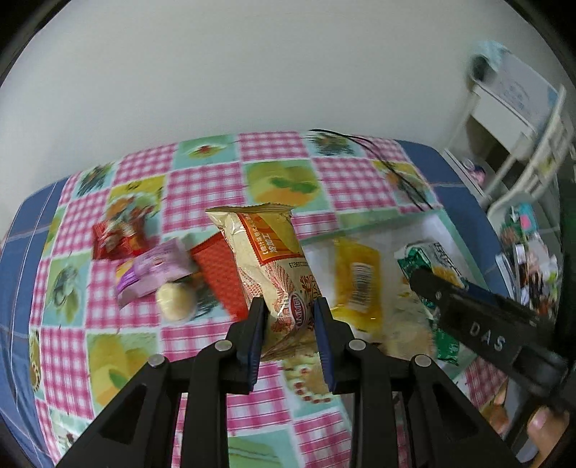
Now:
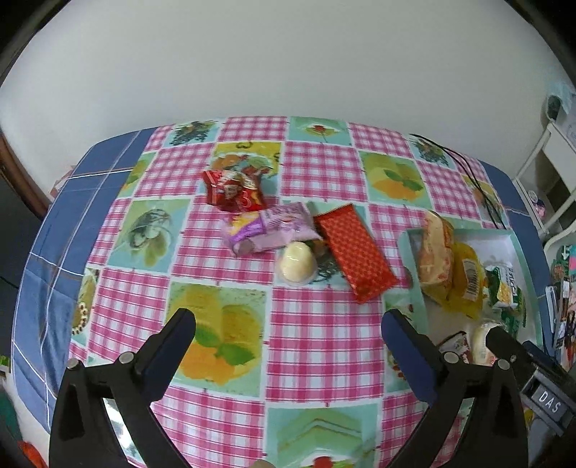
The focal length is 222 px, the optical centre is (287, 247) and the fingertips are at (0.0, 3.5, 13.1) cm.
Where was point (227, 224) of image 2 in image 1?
[114, 274]
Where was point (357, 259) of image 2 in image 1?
[234, 286]
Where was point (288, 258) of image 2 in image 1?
[160, 301]
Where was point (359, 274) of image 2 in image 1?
[237, 302]
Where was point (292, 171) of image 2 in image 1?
[174, 204]
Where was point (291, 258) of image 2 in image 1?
[162, 301]
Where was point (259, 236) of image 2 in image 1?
[135, 283]
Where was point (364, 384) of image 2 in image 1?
[266, 412]
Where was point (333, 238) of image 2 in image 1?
[209, 268]
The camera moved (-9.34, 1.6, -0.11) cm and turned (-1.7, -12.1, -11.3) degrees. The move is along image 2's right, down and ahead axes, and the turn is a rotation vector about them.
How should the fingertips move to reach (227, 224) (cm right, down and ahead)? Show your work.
In image 1: (114, 274)
Lens distortion: too large to triangulate
Depth by eye ≈ 24.7 cm
Right of the camera ≈ -6.8 cm
Down from the camera ≈ -2.7 cm
From the fingertips = (right, down, depth) − fingertips = (-6.8, -2.7, 24.7) − (0.0, 3.5, 13.1) = (-6.8, -6.2, 11.6) cm
Between the fingers? no
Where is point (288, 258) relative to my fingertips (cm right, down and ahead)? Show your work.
In image 1: (160, 301)
Lens distortion: too large to triangulate
Depth by eye ≈ 21.5 cm
Right of the camera = (x − centre x) × depth / focal length = (288 − 287) × 21.5 / 222 = 0.1 cm
Down from the camera = (y − centre y) × depth / focal length = (258 − 247) × 21.5 / 222 = 1.1 cm
From the fingertips = (right, down, depth) − fingertips = (0.1, 1.1, 21.5) − (0.0, 3.5, 13.1) = (0.1, -2.4, 8.4) cm
Between the fingers? no
